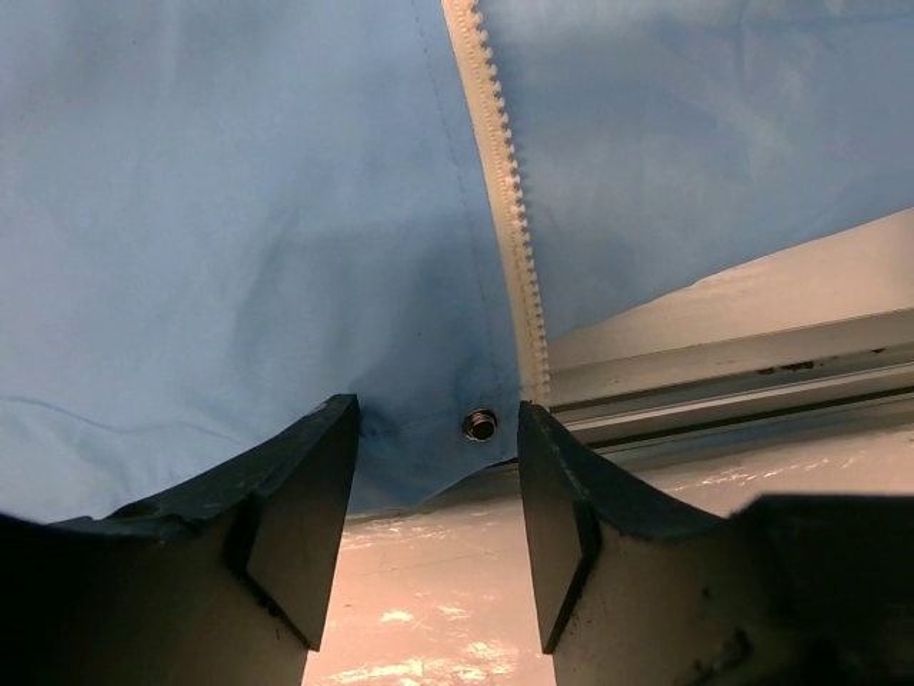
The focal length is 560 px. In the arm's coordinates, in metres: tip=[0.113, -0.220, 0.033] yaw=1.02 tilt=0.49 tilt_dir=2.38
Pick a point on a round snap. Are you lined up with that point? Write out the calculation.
Round snap: pixel (480, 425)
Spot straight below the gripper: (432, 400)
Error right in the image ≈ 0.014 m
Error up in the image ≈ -0.009 m
Image right, in the arm's axes = (cos(yaw), sin(yaw)) = (cos(1.02), sin(1.02)) = (0.523, 0.852)
Image up, in the arm's axes = (-sin(yaw), cos(yaw)) = (-0.852, 0.523)
Move = error right × image right + error up × image up = 0.014 × (0.523, 0.852) + (-0.009) × (-0.852, 0.523) = (0.015, 0.007) m
New position = tip + move = (0.113, -0.220) + (0.015, 0.007) = (0.128, -0.213) m
Length of the move = √(0.015² + 0.007²) = 0.017 m
Lined up (within 0.02 m)? 0.017 < 0.02, so yes
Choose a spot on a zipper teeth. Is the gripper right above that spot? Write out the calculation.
Zipper teeth: pixel (511, 256)
Spot straight below the gripper: (432, 400)
Error right in the image ≈ 0.020 m
Error up in the image ≈ 0.039 m
Image right, in the arm's axes = (cos(yaw), sin(yaw)) = (cos(1.02), sin(1.02)) = (0.523, 0.852)
Image up, in the arm's axes = (-sin(yaw), cos(yaw)) = (-0.852, 0.523)
Move = error right × image right + error up × image up = 0.020 × (0.523, 0.852) + 0.039 × (-0.852, 0.523) = (-0.023, 0.037) m
New position = tip + move = (0.113, -0.220) + (-0.023, 0.037) = (0.090, -0.183) m
Length of the move = √((-0.023)² + 0.037²) = 0.044 m
Lined up (within 0.02 m)? 0.044 ≥ 0.02, so no
